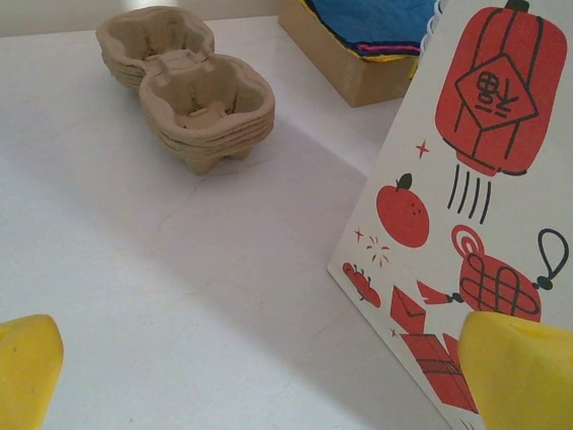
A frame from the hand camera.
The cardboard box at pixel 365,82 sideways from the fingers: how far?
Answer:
4.6 in right or so.
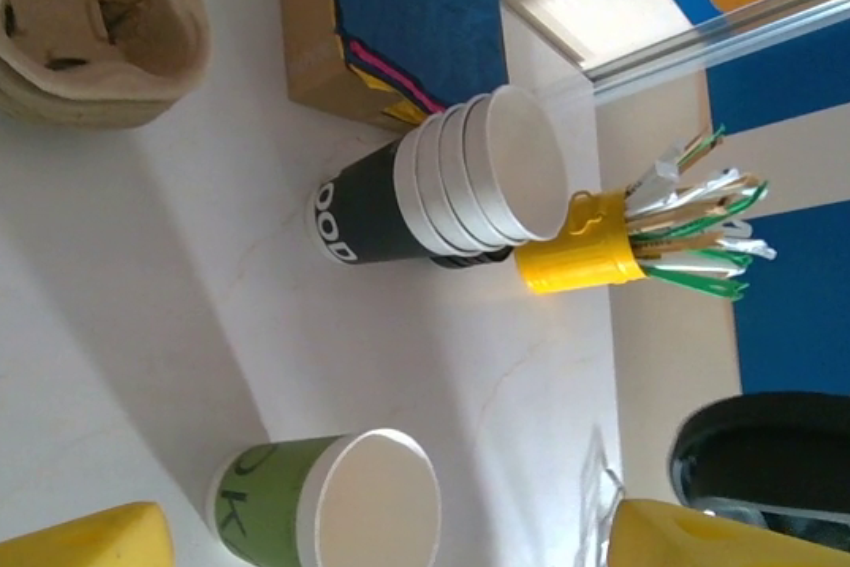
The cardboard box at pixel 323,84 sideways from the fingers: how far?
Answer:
1.6 in left or so.
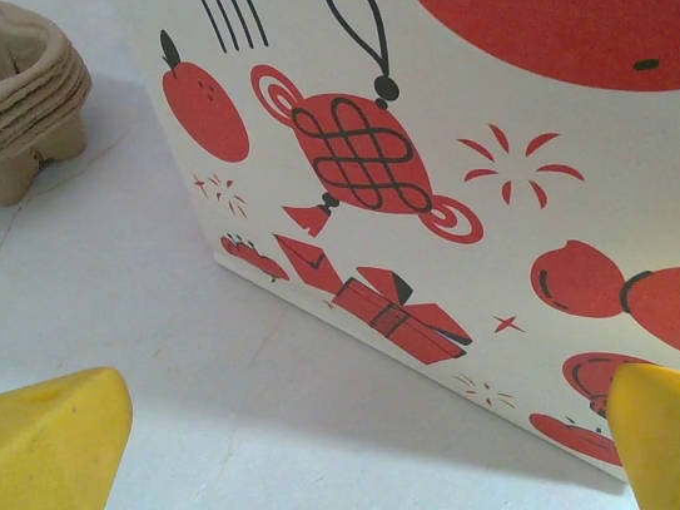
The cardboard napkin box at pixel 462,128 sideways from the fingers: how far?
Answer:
0.8 in right or so.
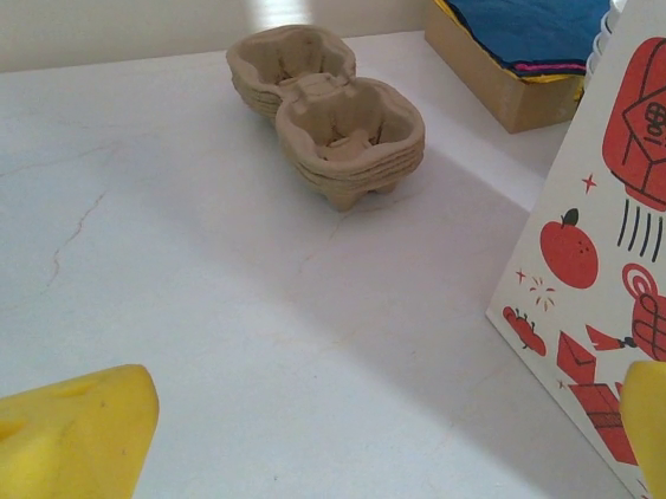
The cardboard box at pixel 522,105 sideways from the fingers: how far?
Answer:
5.2 in right or so.
